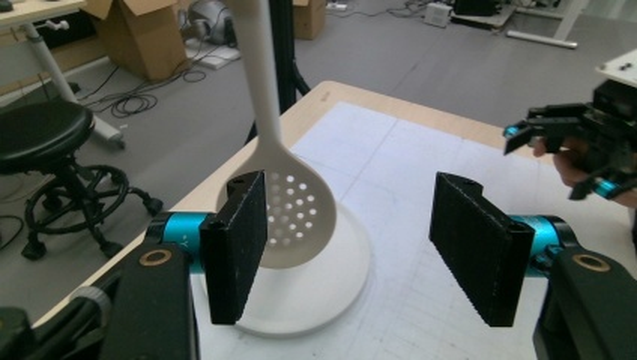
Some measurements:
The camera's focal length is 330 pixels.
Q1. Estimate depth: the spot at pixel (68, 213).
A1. About 1.241 meters.

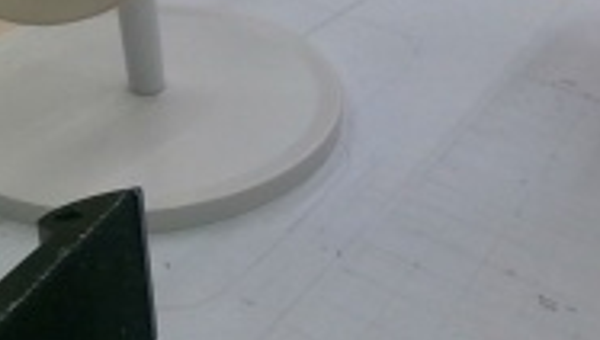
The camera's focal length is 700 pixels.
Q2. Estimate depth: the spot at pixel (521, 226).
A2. About 0.318 meters.

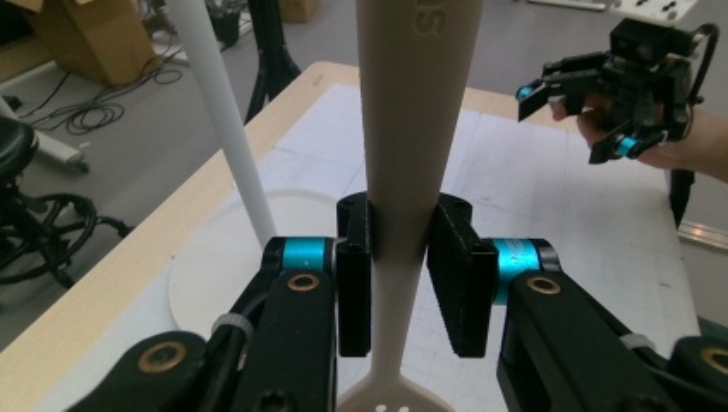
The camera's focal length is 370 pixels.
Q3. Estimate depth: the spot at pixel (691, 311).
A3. About 0.350 meters.

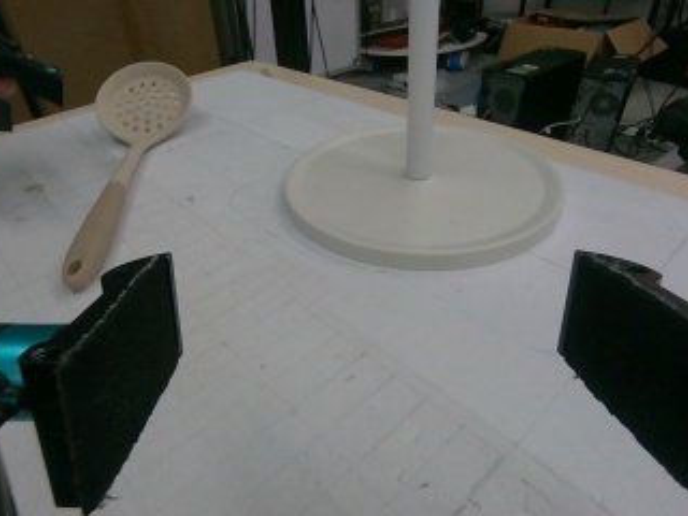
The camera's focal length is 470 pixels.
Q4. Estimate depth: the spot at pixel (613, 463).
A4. About 0.186 meters.

